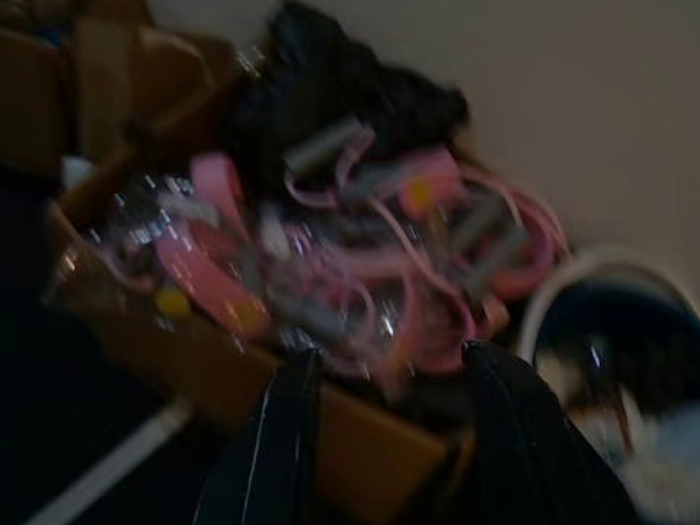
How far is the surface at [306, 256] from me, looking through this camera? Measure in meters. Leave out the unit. 0.654
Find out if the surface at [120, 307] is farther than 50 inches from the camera no
